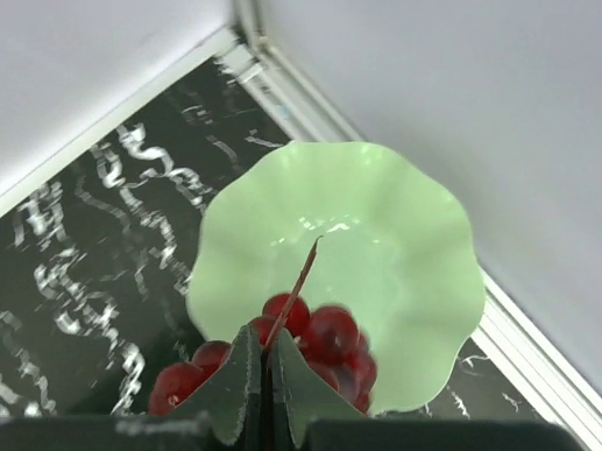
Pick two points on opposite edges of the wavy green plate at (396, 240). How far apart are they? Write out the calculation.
Physical size ≈ 22.5 cm
Opposite edges: (210, 205), (477, 324)
Size in pixels = √((477 - 210)² + (324 - 205)²) = 292 px
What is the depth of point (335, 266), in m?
0.406
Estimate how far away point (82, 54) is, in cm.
40.7
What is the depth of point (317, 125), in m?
0.461
